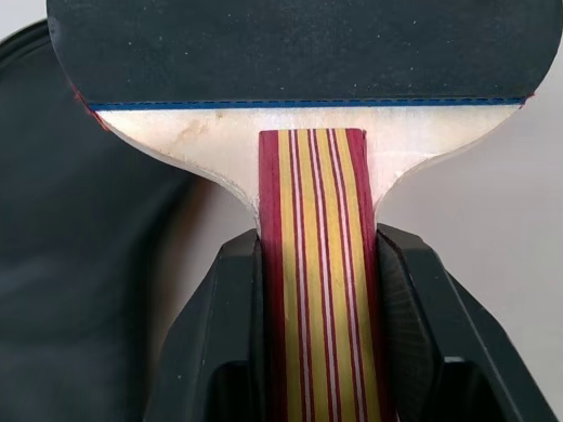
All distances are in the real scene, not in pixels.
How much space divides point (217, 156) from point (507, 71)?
7.8cm

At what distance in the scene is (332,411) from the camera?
0.239 feet

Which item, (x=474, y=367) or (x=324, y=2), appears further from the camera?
(x=324, y=2)

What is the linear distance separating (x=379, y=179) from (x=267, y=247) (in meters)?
0.033

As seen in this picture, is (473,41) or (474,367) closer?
(474,367)

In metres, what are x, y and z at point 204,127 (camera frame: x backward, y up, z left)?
(-0.105, 0.021, 0.019)

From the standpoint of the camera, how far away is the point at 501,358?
6.1cm

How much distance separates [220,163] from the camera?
0.334ft

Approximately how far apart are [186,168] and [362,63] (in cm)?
5.2

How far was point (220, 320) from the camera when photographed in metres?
0.064

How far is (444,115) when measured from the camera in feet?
0.355

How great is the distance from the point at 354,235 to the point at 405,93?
1.75 inches

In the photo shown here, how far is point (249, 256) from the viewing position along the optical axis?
0.076 m

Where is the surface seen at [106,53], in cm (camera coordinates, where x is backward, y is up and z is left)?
(-10.8, 4.0, 4.5)

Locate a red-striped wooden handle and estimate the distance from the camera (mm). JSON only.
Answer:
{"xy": [317, 271], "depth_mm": 83}

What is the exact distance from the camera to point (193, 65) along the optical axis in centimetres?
10.8

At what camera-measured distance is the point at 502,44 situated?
0.364 feet
